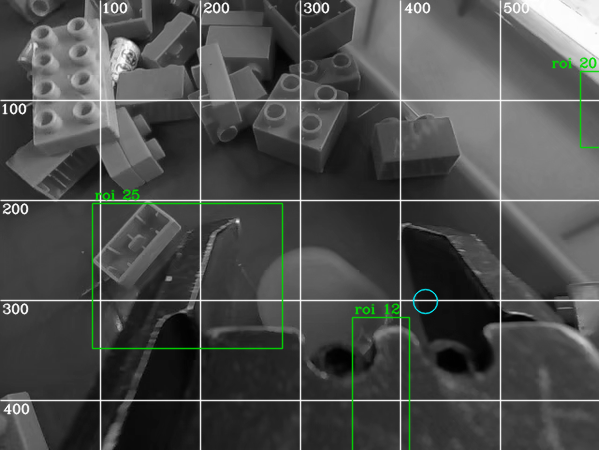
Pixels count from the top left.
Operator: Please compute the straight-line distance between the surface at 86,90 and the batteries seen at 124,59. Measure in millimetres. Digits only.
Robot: 38
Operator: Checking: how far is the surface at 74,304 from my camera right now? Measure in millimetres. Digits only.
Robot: 145
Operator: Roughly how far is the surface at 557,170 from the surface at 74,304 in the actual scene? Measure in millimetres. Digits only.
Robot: 193
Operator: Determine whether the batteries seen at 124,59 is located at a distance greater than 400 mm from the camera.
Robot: No.
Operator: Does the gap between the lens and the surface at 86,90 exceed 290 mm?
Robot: No.
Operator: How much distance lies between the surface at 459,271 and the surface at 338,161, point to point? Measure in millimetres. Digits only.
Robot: 100
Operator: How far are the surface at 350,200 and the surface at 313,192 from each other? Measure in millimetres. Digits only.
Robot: 16
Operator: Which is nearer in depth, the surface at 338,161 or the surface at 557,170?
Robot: surface at 557,170
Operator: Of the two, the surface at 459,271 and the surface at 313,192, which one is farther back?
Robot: surface at 313,192
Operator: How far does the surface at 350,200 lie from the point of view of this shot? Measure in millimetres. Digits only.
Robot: 157
